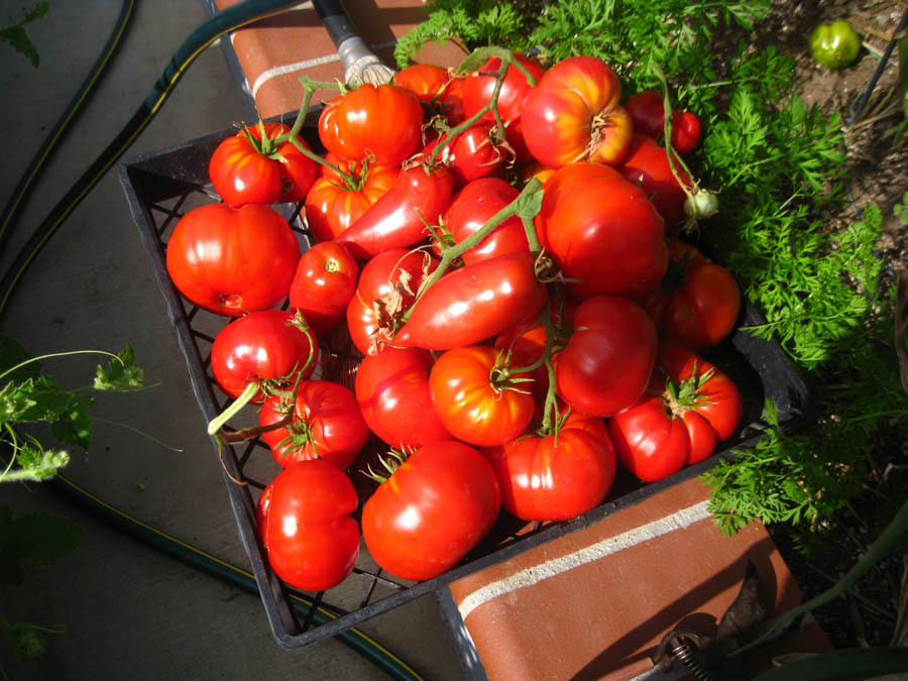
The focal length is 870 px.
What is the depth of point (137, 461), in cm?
91.3
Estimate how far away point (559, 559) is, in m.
0.669
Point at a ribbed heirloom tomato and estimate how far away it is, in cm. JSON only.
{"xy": [676, 416], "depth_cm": 63.4}
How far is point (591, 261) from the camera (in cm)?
60.6
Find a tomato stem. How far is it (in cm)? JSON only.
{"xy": [480, 235], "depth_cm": 54.9}
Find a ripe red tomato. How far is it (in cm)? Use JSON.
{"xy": [474, 304], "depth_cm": 55.5}
